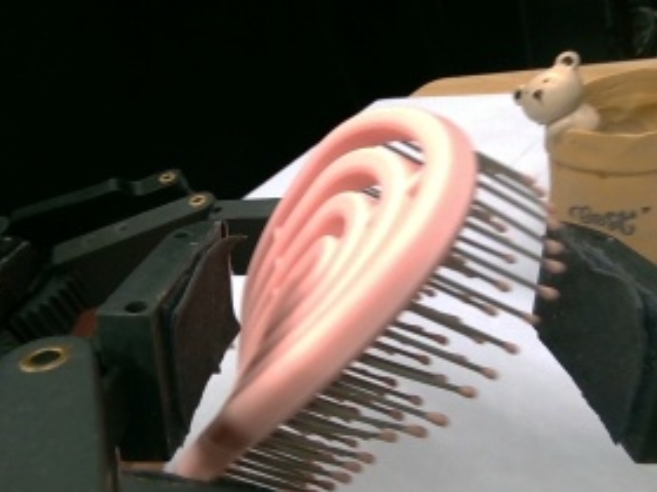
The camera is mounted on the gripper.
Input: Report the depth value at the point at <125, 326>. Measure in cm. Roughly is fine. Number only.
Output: 7
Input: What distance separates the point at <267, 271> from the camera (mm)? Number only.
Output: 126
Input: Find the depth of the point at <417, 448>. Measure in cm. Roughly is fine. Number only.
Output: 22
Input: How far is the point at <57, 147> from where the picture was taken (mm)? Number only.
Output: 1022
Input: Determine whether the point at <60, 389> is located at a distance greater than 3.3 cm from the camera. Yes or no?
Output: yes
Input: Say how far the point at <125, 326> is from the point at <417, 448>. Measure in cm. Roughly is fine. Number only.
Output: 18
